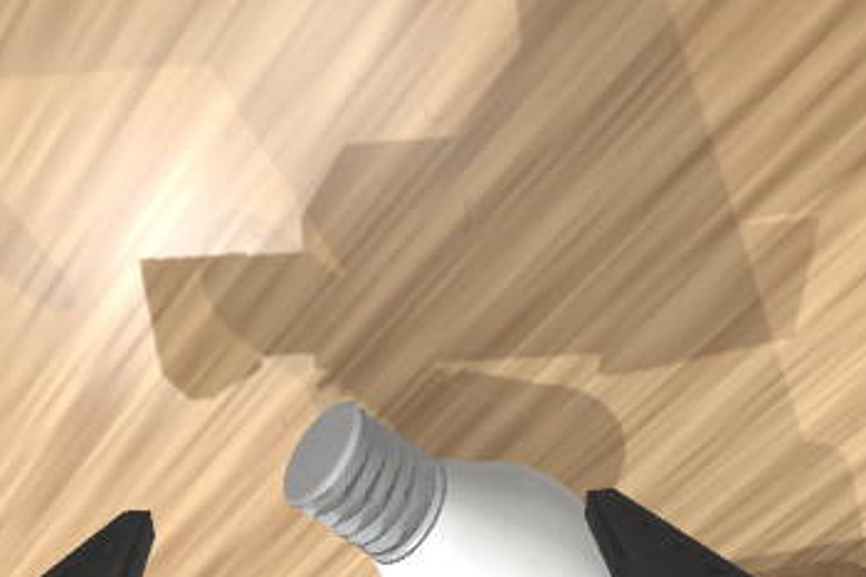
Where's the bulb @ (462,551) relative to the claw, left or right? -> Right.
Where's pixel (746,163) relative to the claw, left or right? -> Right.
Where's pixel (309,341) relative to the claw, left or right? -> Left.
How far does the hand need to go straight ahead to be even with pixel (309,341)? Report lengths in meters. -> 0.033 meters.
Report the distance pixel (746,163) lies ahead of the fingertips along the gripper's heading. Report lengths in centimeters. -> 3.3 centimeters.
